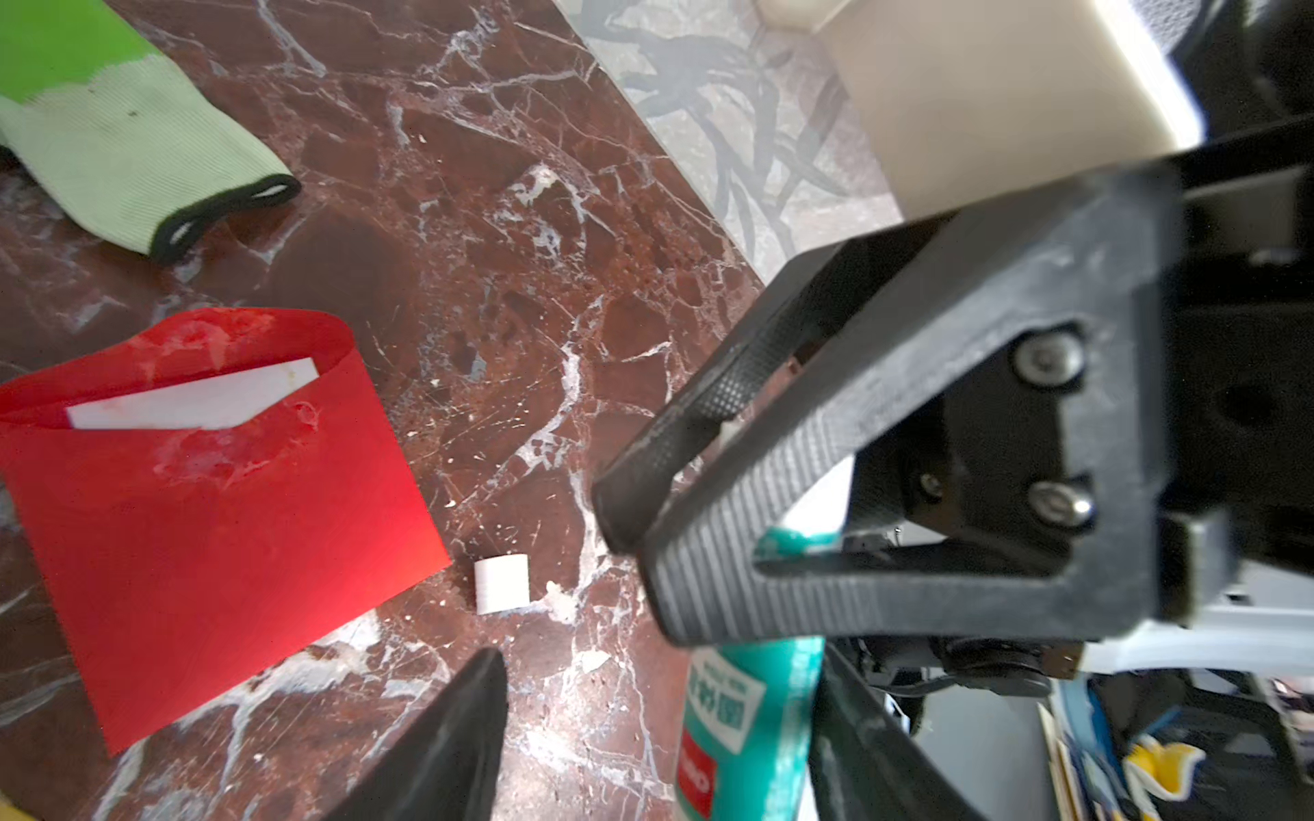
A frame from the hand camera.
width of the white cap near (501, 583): 2.5 cm
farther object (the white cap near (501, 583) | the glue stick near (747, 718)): The white cap
